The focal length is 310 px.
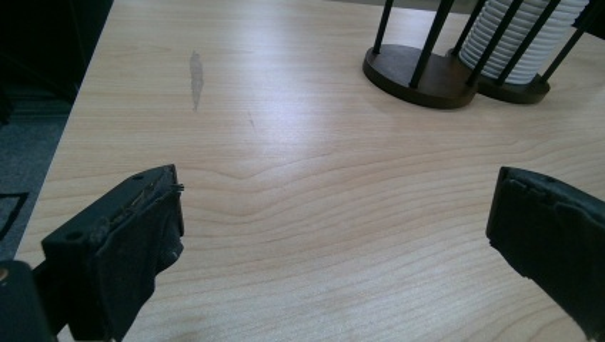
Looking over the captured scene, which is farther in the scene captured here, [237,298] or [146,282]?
[237,298]

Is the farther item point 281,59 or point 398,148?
point 281,59

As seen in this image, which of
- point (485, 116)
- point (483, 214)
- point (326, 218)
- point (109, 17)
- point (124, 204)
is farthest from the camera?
point (109, 17)

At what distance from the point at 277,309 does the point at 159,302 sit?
44mm

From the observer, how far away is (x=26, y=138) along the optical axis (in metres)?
1.05

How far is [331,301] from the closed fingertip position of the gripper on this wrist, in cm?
4.8

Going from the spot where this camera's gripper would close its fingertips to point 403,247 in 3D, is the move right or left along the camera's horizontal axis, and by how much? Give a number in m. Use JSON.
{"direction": "right", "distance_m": 0.039}

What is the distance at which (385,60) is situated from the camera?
292mm

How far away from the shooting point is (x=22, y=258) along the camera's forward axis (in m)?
0.12

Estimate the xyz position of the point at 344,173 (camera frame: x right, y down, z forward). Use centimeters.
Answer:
(2.6, 0.2, 18.3)

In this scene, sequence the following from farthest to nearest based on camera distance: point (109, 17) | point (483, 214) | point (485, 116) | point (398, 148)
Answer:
point (109, 17), point (485, 116), point (398, 148), point (483, 214)

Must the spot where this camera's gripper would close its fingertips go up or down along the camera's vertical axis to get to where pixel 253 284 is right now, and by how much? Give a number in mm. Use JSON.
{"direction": "down", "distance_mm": 39}

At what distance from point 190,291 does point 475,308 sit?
4.70 inches

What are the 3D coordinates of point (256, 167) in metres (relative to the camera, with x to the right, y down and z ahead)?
(-0.025, -0.002, 0.174)

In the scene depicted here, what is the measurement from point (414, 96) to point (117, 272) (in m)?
0.25

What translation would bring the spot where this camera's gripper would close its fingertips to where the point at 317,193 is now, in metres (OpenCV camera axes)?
(-0.002, 0.006, 0.055)

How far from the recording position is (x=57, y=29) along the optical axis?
99.3 centimetres

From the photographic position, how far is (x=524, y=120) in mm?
275

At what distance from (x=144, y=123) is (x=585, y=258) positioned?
0.20 metres

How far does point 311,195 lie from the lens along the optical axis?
0.17 m

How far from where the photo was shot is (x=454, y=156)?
0.706ft

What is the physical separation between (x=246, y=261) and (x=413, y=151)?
13.8cm

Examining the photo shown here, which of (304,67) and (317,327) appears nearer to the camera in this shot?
(317,327)

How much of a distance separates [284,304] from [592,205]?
99 millimetres

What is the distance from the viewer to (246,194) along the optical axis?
15.8 cm

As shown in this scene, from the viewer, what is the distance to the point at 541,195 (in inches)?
2.69

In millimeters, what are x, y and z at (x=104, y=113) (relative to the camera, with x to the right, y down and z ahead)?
(-119, -35, 186)
